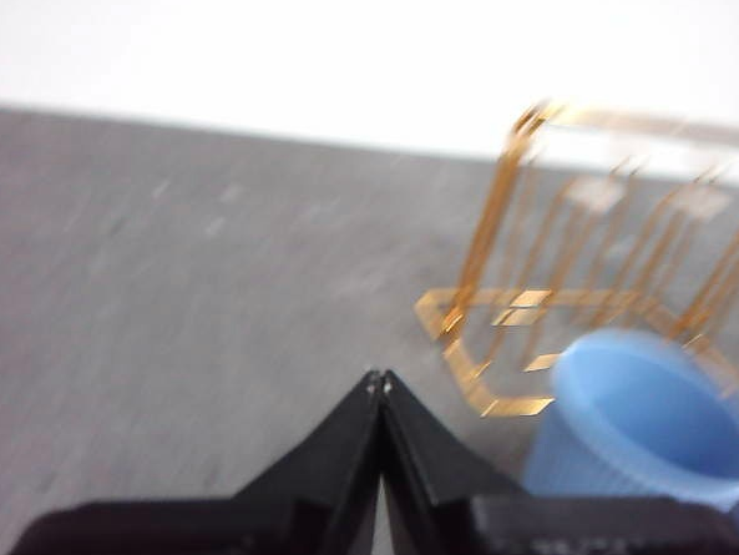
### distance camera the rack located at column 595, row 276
about 57.0 centimetres

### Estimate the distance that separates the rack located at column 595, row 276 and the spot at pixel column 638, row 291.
about 4.2 centimetres

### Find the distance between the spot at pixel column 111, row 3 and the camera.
about 61.0 centimetres

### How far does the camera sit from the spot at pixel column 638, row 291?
about 55.5 centimetres

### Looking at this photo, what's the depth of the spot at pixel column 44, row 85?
about 63.2 centimetres

